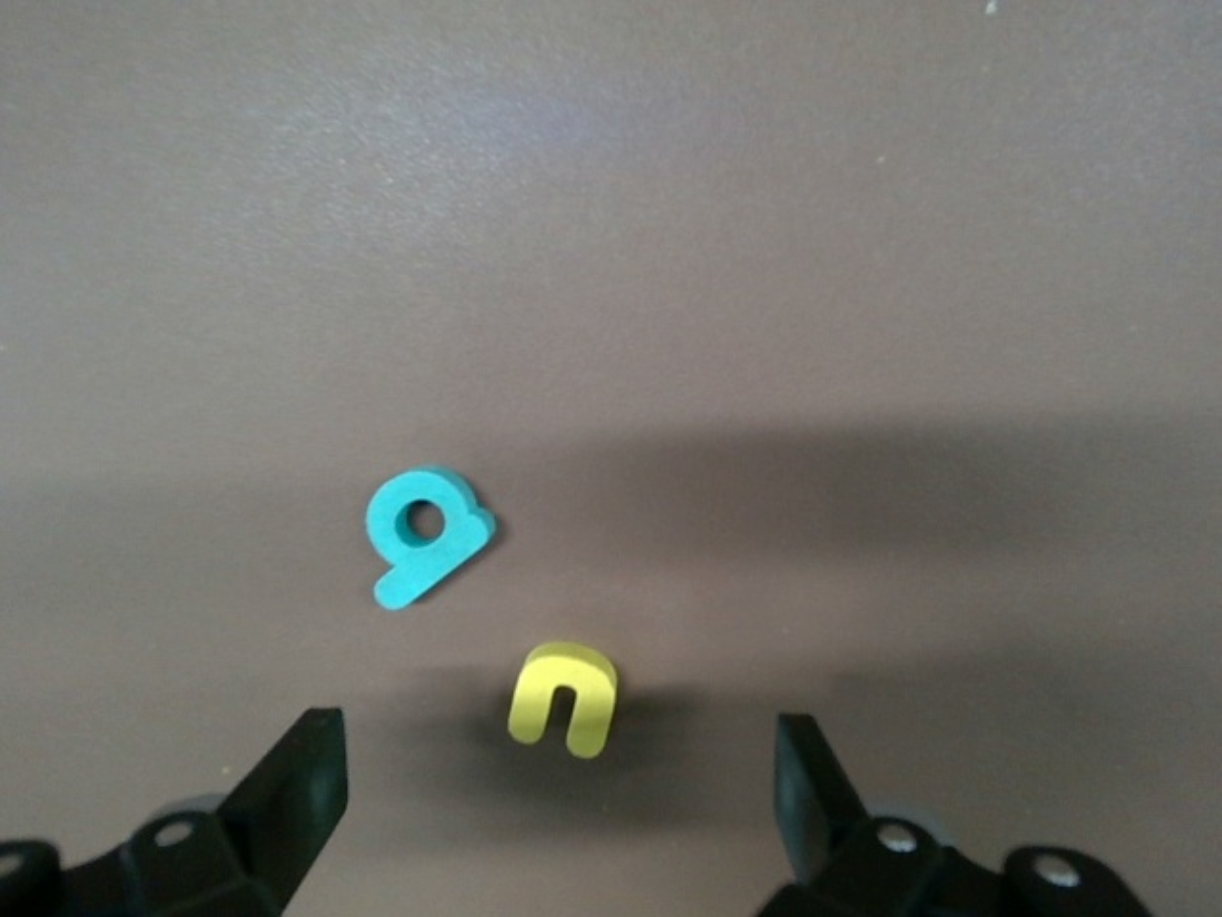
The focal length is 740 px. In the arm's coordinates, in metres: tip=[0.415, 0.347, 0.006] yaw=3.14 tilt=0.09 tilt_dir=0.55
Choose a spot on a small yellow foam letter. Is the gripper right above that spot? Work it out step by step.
Small yellow foam letter: at (554, 667)
Where the gripper would land: (571, 714)
Offset right in the picture ≈ -0.004 m
Offset up in the picture ≈ 0.012 m
Picture right, in the arm's axes = (cos(yaw), sin(yaw)) = (cos(3.14), sin(3.14)) = (-1.000, 0.002)
Picture up, in the arm's axes = (-sin(yaw), cos(yaw)) = (-0.002, -1.000)
Move = offset right × picture right + offset up × picture up = -0.004 × (-1.000, 0.002) + 0.012 × (-0.002, -1.000) = (0.004, -0.012) m
Goal = tip + move = (0.415, 0.347) + (0.004, -0.012) = (0.419, 0.335) m
Length of the move = √(0.004² + (-0.012)²) = 0.013 m
Lined up (within 0.02 m)? 0.013 < 0.02, so yes
